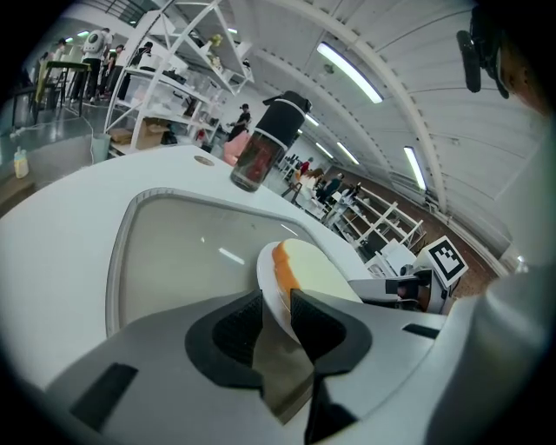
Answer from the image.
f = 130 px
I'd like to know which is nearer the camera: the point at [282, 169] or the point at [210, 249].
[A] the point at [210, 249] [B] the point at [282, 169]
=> A
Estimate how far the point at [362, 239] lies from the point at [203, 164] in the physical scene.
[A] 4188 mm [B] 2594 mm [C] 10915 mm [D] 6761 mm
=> A
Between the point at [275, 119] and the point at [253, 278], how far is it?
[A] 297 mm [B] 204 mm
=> A
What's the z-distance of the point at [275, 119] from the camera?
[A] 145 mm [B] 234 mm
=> B
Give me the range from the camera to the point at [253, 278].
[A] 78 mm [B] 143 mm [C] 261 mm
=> B
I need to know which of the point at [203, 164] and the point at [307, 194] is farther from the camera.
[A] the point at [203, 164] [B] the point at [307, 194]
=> B
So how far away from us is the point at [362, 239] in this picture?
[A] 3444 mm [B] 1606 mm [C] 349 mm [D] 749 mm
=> A
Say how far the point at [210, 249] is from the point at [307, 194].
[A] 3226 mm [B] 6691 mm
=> A
